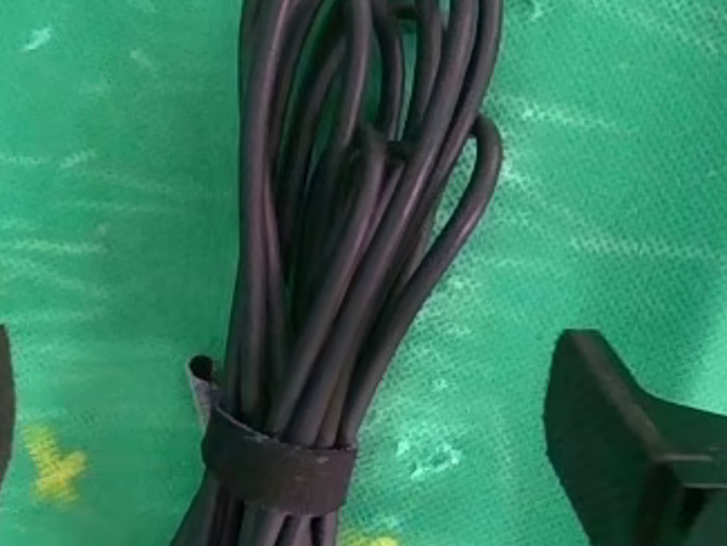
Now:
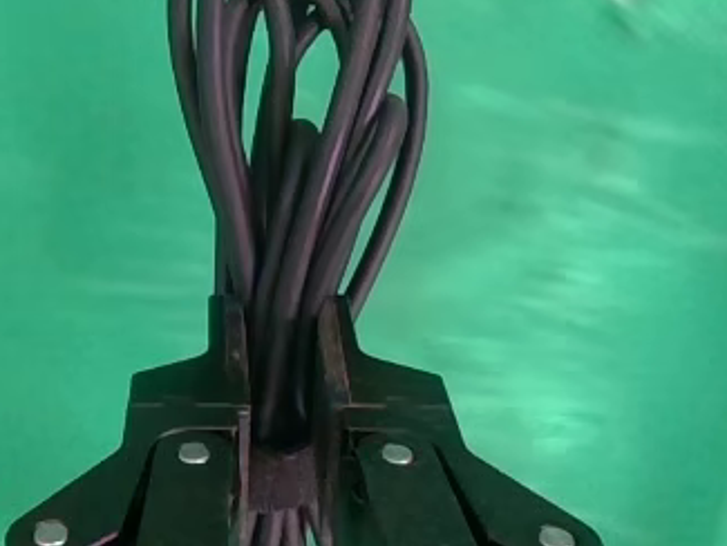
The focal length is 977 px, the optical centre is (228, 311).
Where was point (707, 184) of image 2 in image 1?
[609, 181]
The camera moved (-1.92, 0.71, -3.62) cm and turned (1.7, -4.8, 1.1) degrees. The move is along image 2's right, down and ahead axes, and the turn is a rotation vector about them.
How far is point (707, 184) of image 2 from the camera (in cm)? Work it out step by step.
In image 1: (609, 181)
Lens distortion: small
Without the rotation = (609, 181) rotated by (-1.7, 4.8, -1.1) degrees = (703, 198)
Parallax in y = 198 - 184 = 14 px
Pixels from centre = 198 - 311 = -113 px
Depth = (focal length × move down - pixels from centre × move ahead) / parallax = (977 × 0.71 - (-113) × (-3.62)) / 14 = (693.67 - 409.06) / 14 = 284.61 / 14 = 20.3 cm
